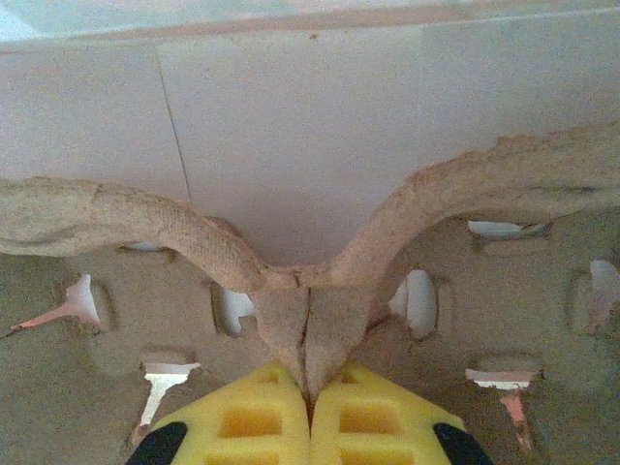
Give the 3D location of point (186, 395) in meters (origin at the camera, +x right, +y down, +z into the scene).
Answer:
(-0.040, 0.051, 0.123)

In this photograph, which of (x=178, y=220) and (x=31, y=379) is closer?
(x=178, y=220)

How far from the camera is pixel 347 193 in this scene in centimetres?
10.7

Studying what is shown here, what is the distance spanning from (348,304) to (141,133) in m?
0.074

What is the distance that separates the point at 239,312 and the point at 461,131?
81mm

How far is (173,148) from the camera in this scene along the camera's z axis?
0.107 metres

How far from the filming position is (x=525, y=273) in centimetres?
9.7

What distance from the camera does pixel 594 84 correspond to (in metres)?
0.090

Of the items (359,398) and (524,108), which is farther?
(524,108)

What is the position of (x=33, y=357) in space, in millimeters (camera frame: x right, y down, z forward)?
(-85, 37, 116)

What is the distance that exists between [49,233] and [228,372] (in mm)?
67

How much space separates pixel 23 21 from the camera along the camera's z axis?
0.315 feet

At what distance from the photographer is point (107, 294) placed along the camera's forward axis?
119 millimetres

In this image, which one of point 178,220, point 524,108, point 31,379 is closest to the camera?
point 178,220

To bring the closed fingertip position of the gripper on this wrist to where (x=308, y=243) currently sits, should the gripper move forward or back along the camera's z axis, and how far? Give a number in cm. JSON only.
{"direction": "forward", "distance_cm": 2.2}

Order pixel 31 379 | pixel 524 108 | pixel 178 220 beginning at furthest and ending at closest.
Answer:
1. pixel 31 379
2. pixel 524 108
3. pixel 178 220

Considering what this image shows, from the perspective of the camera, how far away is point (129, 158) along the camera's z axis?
0.358ft

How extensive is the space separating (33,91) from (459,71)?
112 millimetres

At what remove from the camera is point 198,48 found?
0.095 m

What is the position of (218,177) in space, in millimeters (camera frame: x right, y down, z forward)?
(-26, -17, 109)

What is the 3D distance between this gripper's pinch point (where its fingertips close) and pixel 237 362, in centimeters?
3.4

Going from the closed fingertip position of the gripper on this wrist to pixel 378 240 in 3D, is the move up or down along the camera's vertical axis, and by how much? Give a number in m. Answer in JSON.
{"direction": "up", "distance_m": 0.035}

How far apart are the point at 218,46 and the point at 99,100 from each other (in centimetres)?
3.7

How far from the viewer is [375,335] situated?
0.325ft

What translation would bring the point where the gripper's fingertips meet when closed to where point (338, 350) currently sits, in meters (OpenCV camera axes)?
(0.005, -0.012, -0.014)

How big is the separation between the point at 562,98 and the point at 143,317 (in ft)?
0.435

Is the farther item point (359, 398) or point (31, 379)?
point (31, 379)
